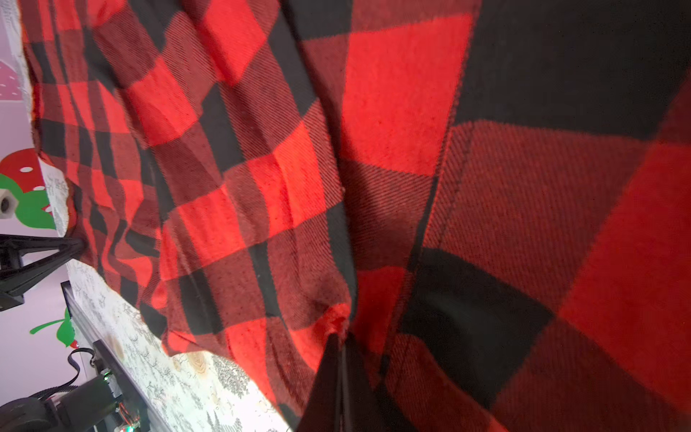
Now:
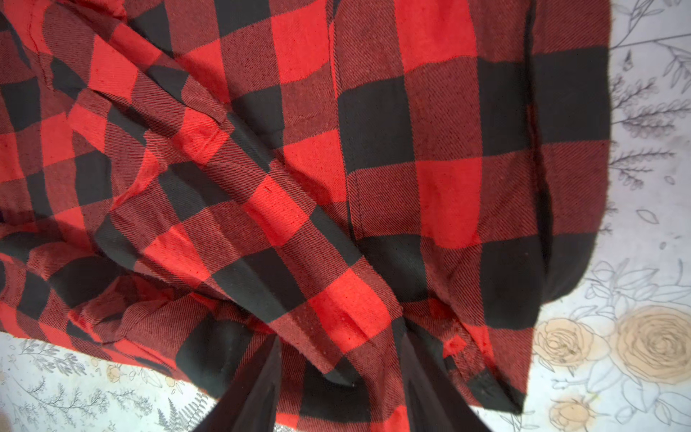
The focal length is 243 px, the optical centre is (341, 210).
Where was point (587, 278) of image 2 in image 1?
out of view
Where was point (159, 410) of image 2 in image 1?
[208, 413]
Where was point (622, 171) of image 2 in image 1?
out of view
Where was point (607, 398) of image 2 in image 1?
out of view
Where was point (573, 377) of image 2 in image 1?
out of view
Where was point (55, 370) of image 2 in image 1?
[143, 336]
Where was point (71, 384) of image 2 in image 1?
[153, 352]
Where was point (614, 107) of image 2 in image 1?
out of view
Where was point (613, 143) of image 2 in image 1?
out of view
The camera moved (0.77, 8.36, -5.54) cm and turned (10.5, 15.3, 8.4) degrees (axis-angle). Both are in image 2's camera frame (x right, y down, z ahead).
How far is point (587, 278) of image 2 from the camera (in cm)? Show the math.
Match in image 1: out of view, so can't triangulate
Depth: about 12.7 cm
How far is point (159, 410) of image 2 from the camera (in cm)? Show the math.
Match in image 1: (208, 413)
Lens distortion: small, but non-square pixels can throw off triangulation
Depth: about 22.3 cm
